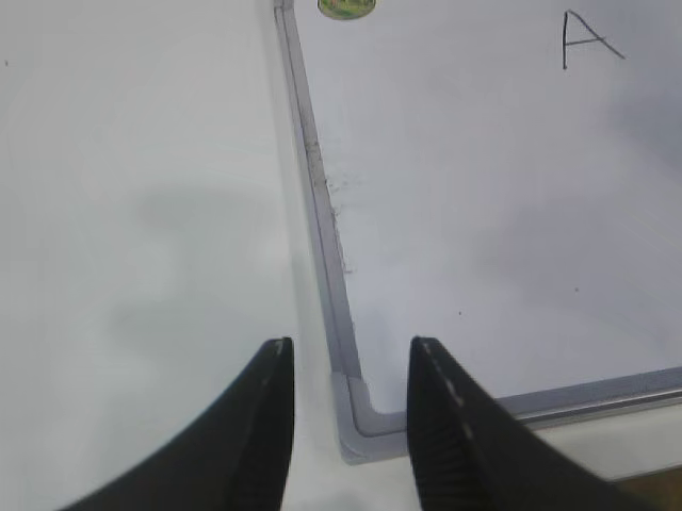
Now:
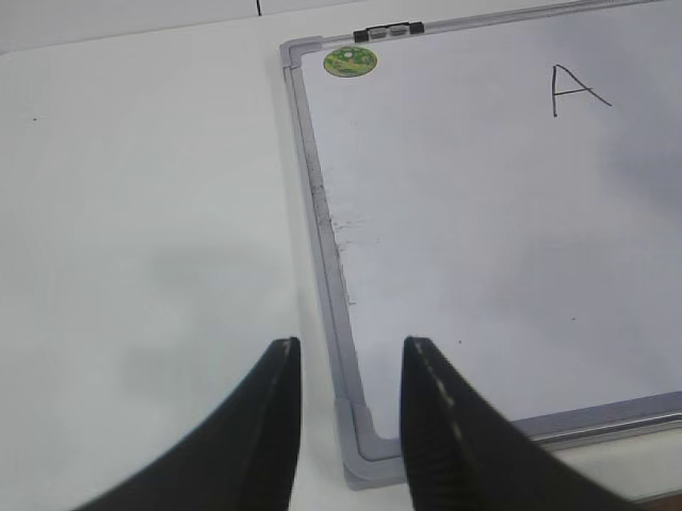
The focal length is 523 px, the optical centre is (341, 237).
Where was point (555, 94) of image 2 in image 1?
[566, 44]
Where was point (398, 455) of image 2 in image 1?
[395, 430]
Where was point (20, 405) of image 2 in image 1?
[2, 375]
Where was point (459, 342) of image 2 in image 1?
[459, 313]
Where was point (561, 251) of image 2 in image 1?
[566, 218]
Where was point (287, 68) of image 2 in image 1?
[278, 9]
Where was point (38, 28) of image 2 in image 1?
out of view
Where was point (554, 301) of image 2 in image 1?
[558, 271]
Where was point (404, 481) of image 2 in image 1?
[401, 456]
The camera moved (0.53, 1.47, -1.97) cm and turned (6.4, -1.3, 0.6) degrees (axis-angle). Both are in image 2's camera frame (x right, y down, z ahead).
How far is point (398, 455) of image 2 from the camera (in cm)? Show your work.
Match in image 1: (395, 430)
Lens distortion: small
With the camera's turn undone = (395, 430) rotated by (-6.4, 1.3, -0.6) degrees = (412, 499)
Parallax in y = 499 - 455 = 44 px
Pixels from centre = 499 - 237 = 262 px
Depth = (focal length · move down - pixels from centre · move ahead) / parallax = (523 · 1.47 - 262 · (-1.97)) / 44 = (768.81 - (-516.14)) / 44 = 1284.95 / 44 = 29.2 cm
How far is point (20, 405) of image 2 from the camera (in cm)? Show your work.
Match in image 1: (2, 375)
Lens distortion: small
With the camera's turn undone = (2, 375) rotated by (-6.4, 1.3, -0.6) degrees = (8, 441)
Parallax in y = 441 - 405 = 36 px
Pixels from centre = 441 - 237 = 204 px
Depth = (focal length · move down - pixels from centre · move ahead) / parallax = (523 · 1.47 - 204 · (-1.97)) / 36 = (768.81 - (-401.88)) / 36 = 1170.69 / 36 = 32.5 cm
